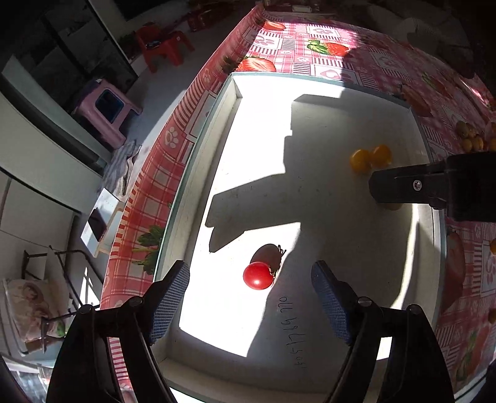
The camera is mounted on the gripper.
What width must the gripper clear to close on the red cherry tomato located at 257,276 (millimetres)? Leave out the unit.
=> 19
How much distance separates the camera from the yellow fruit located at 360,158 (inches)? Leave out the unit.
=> 5.3
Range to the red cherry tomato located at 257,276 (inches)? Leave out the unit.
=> 4.6
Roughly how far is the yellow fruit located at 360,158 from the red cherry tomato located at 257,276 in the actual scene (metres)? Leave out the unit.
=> 0.123
